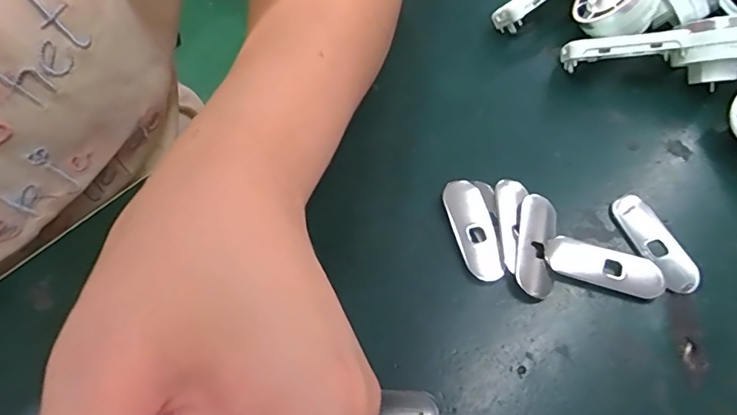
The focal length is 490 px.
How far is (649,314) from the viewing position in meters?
0.207

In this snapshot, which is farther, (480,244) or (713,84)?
(713,84)

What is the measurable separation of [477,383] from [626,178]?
0.424ft

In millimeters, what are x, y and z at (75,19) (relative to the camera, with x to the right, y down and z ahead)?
(-114, -73, 190)

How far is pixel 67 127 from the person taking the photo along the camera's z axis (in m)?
0.209

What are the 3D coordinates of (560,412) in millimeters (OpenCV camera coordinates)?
(76, 81, 191)

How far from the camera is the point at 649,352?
0.656 feet

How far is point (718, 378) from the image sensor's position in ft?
0.635

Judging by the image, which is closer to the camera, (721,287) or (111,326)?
(111,326)

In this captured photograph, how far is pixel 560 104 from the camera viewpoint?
26.8 cm

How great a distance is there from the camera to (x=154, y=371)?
95mm

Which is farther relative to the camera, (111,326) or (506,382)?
(506,382)

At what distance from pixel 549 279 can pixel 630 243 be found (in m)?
0.045

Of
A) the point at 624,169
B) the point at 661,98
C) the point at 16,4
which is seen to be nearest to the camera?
the point at 16,4

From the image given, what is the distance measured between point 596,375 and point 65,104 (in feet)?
0.800

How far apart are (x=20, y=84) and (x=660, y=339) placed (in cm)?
27.3

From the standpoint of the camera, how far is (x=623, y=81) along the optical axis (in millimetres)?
280

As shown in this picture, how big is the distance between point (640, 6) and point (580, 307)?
0.552ft

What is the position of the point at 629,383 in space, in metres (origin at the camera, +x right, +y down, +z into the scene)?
(0.105, 0.070, 0.194)

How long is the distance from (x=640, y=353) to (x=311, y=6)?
7.67 inches

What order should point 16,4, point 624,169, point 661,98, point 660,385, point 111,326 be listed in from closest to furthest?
point 111,326
point 16,4
point 660,385
point 624,169
point 661,98

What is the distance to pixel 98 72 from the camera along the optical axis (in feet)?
0.682

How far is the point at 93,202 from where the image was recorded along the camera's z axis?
0.270 meters
